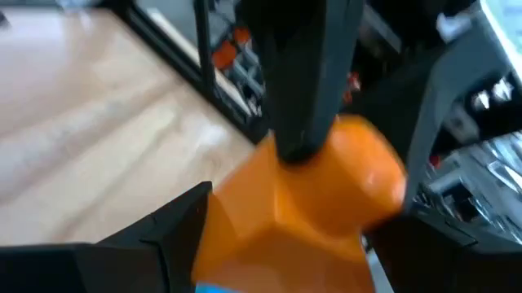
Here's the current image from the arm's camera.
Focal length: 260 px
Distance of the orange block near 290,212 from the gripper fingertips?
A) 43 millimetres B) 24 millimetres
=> A
